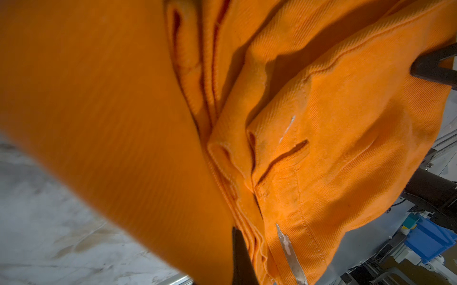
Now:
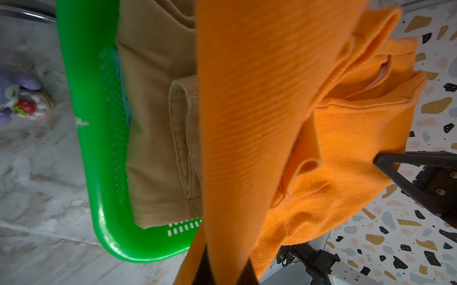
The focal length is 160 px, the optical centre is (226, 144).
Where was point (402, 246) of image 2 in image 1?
out of view
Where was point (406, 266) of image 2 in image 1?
out of view
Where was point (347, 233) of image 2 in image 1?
out of view
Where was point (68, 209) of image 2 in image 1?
out of view
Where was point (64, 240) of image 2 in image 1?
out of view
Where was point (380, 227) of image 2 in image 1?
out of view
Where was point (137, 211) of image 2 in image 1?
out of view
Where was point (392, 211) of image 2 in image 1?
out of view
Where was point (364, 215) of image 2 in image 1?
out of view
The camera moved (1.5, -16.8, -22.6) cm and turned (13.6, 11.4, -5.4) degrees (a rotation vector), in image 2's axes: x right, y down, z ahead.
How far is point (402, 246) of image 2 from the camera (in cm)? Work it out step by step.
In image 1: out of view, so can't triangulate
Depth by eye ~ 58.0 cm
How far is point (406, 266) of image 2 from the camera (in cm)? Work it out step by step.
In image 1: out of view, so can't triangulate
Depth by eye ~ 57.6 cm
